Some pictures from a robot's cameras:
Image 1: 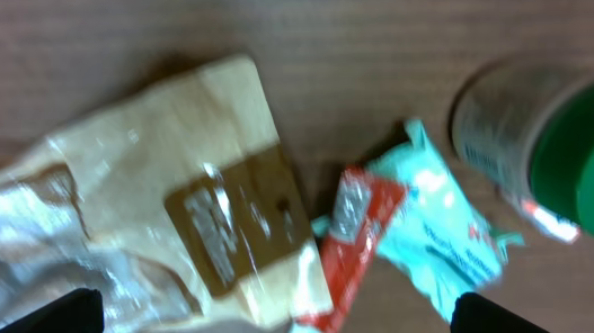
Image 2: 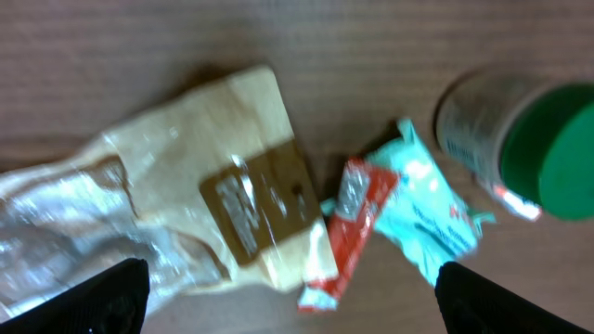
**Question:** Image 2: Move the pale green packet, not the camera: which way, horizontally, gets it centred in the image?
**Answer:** Left.

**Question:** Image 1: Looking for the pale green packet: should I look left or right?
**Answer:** Right.

